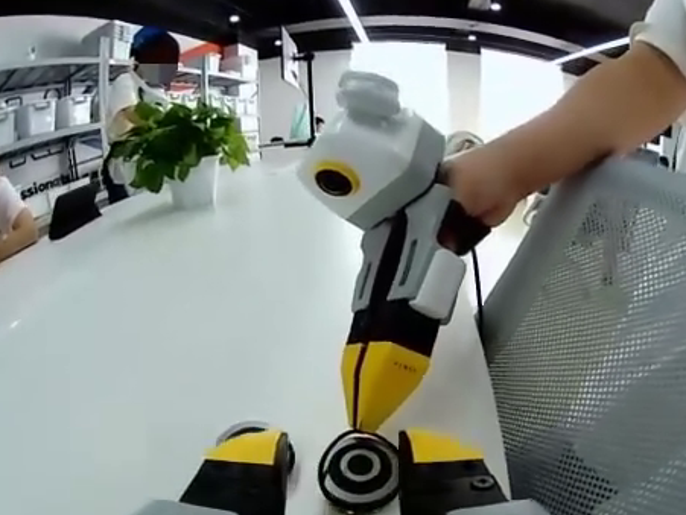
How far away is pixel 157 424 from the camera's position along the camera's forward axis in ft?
0.55

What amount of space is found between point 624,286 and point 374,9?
17.759 ft

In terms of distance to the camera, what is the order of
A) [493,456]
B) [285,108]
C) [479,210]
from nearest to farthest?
[493,456], [479,210], [285,108]

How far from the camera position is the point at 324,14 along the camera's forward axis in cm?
400.5

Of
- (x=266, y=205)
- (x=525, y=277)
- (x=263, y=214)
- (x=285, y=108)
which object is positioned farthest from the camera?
(x=285, y=108)

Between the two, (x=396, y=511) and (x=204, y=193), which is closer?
(x=396, y=511)

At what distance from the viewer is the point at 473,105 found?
507.5cm

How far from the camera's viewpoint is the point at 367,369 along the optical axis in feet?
0.50

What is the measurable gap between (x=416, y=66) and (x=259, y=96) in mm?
2862

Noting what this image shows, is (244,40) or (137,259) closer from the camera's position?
(137,259)

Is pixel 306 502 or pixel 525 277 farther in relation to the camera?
pixel 525 277

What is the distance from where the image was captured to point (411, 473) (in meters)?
0.07

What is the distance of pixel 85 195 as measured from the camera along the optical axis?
76.2cm

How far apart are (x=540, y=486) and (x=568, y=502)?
0.079 ft

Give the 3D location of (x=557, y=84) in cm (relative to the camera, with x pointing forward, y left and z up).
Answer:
(452.0, -407.0, 349.5)

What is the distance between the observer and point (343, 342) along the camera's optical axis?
25.6 cm

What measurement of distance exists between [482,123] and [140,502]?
625.4 centimetres

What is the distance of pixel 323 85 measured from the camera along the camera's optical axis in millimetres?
5309

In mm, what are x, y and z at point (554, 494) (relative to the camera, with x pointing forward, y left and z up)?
(114, -120, -132)

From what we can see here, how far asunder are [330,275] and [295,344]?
0.430ft

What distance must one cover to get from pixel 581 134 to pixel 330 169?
202mm

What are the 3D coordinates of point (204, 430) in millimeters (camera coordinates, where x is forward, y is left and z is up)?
(169, 90, -108)

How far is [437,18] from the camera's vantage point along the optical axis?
12.774 ft
